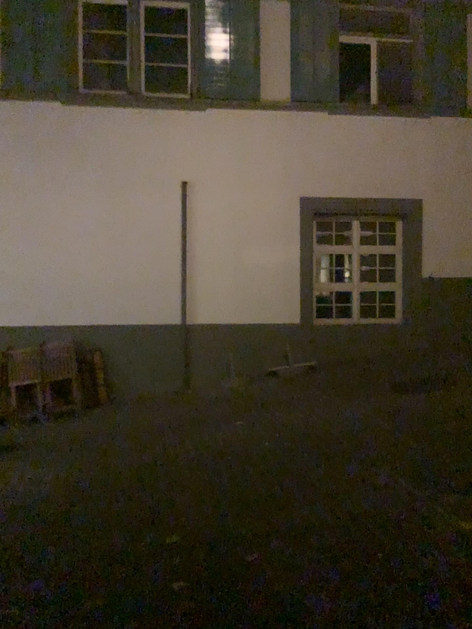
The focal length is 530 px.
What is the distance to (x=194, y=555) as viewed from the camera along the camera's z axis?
3.02 m

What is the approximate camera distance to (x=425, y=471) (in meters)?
3.80

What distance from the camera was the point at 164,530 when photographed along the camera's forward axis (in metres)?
3.37

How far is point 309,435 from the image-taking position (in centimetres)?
476

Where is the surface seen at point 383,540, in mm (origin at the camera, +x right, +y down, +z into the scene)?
(829, 1301, 2941)

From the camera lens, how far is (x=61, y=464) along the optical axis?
478 centimetres

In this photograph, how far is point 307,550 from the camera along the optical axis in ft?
9.66

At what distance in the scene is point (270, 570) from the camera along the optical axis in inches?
111

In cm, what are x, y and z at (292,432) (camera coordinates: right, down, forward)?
(53, 116, 488)

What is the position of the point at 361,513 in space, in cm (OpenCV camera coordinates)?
(79, 129, 330)

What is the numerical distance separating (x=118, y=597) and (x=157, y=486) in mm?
1404

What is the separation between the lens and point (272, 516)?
11.2ft

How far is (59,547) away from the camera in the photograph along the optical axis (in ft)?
10.7

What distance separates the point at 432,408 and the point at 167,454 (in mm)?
2524
